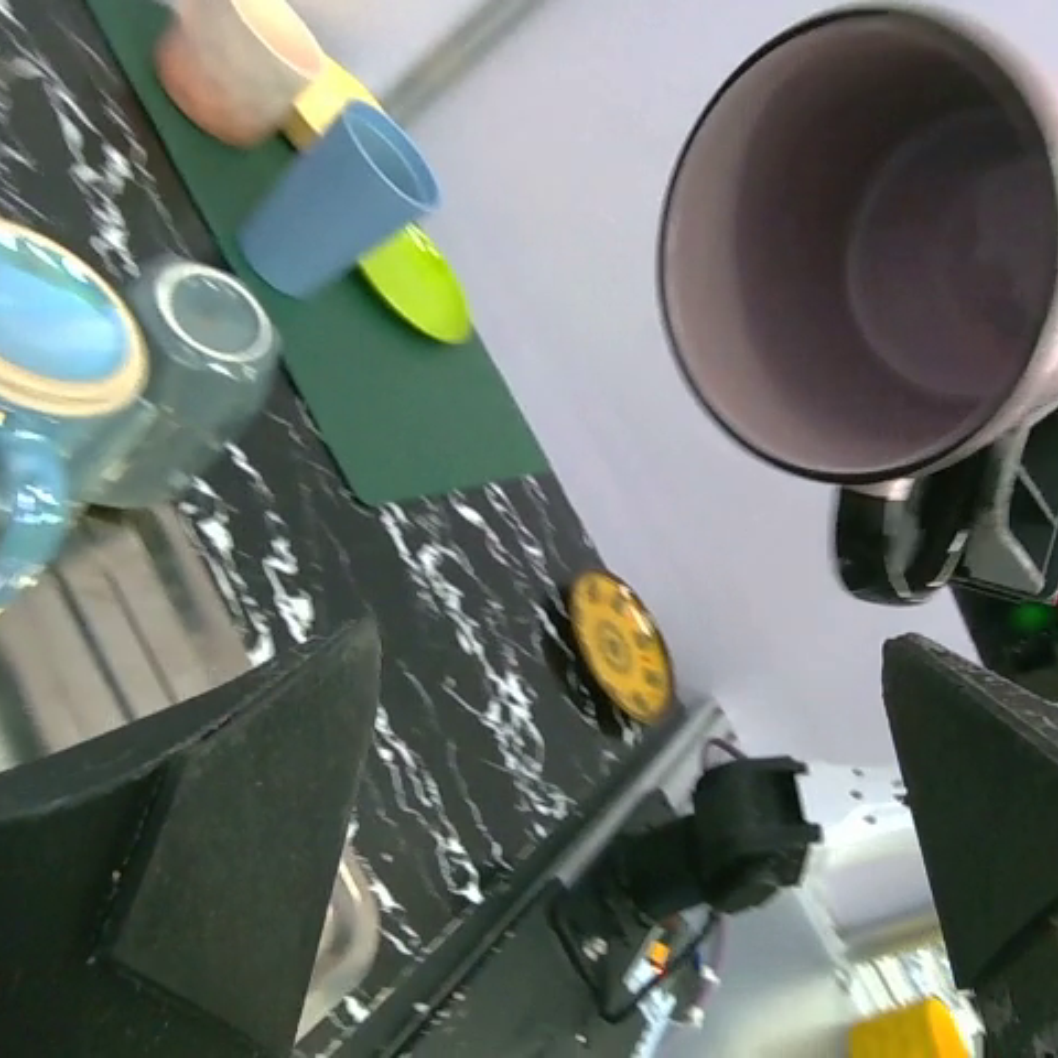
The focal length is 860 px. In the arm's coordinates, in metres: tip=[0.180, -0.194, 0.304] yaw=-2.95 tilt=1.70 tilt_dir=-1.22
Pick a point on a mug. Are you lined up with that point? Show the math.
Mug: at (40, 353)
Where the gripper would land if it went straight down: left of the image
Gap right in the image ≈ -0.106 m (as if seen from straight overhead; perspective puts the point's pixel right of the landing spot)
Gap up in the image ≈ 0.163 m
Image right, in the arm's axes = (cos(yaw), sin(yaw)) = (cos(-2.95), sin(-2.95)) = (-0.982, -0.190)
Image up, in the arm's axes = (-sin(yaw), cos(yaw)) = (0.190, -0.982)
Move = gap right × image right + gap up × image up = -0.106 × (-0.982, -0.190) + 0.163 × (0.190, -0.982) = (0.135, -0.140) m
New position = tip + move = (0.180, -0.194) + (0.135, -0.140) = (0.315, -0.334) m
Distance to move = √(0.135² + (-0.140)²) = 0.194 m
Lined up (within 0.02 m)? 0.194 ≥ 0.02, so no
